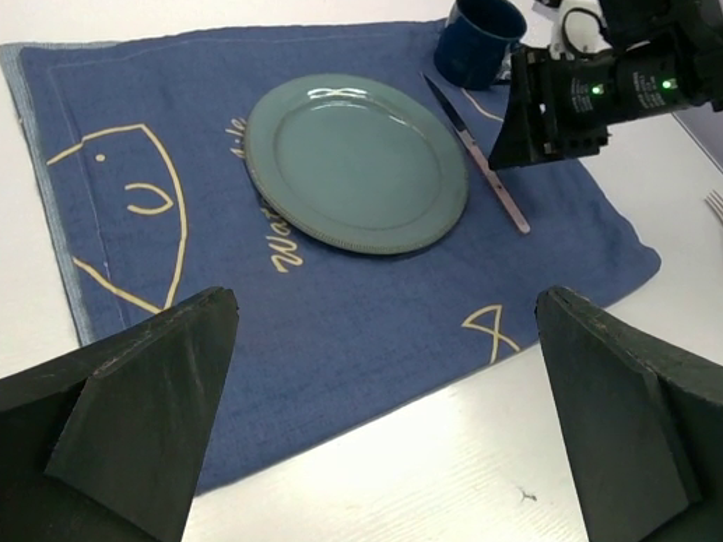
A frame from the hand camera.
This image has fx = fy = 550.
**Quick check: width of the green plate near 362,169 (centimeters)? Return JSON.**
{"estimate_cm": 21.6}

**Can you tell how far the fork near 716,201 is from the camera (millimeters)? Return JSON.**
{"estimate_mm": 710}

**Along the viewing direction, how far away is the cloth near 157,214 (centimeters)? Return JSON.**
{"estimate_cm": 42.7}

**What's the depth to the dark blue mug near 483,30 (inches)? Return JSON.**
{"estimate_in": 26.0}

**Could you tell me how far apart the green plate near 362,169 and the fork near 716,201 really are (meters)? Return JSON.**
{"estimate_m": 0.484}

